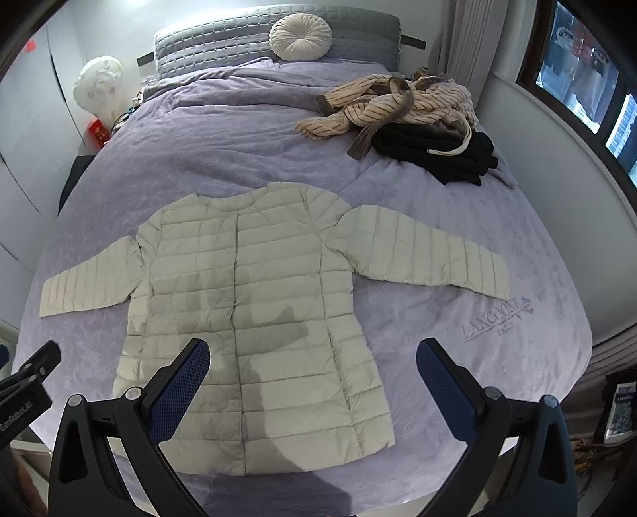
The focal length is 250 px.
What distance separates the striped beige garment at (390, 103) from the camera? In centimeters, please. 50.2 cm.
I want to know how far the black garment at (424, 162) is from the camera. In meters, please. 0.546 m.
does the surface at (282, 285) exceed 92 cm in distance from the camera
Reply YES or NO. NO.
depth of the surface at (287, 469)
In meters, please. 0.218 m.
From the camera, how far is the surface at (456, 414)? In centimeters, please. 6.8 cm.
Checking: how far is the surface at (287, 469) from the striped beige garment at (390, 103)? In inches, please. 30.0 in.
